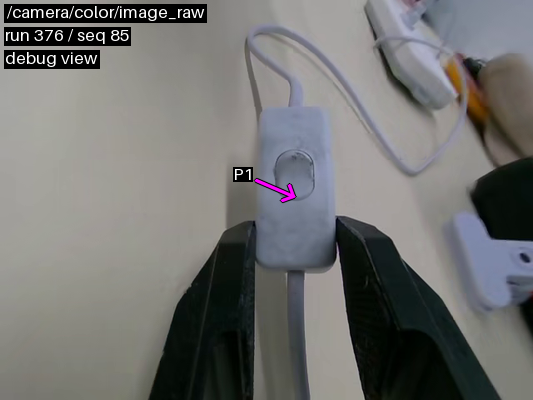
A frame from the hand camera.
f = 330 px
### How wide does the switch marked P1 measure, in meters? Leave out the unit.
0.012

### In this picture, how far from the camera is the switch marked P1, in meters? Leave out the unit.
0.097

